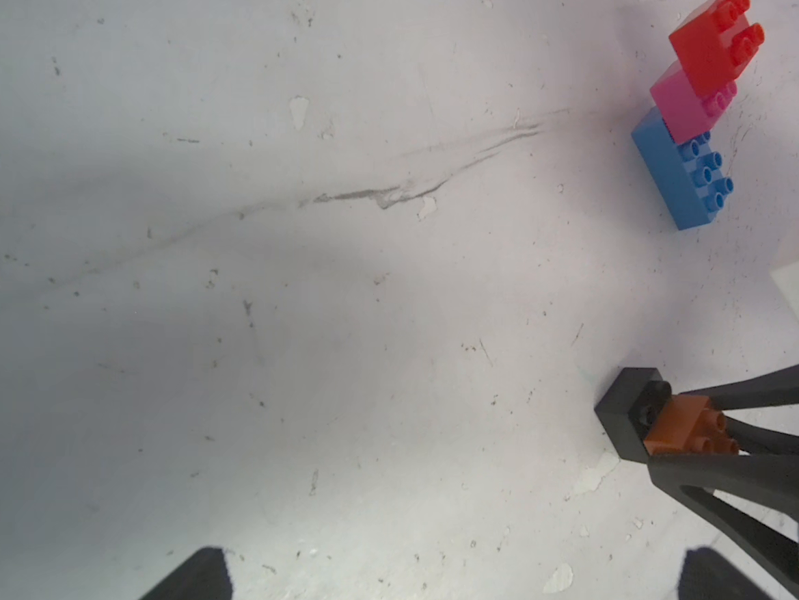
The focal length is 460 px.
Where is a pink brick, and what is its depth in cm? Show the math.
Location: (692, 112)
Edges: (662, 75), (716, 122)
Span in pixels = sqrt((716 - 662)**2 + (122 - 75)**2) = 72 px
Actual span ~ 3.4 cm
Distance = focal length * actual span / span in pixels = 460 * 3.4 / 72 = 21.7 cm
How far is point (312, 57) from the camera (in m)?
0.162
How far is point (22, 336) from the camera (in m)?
0.117
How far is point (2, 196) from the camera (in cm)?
11.7
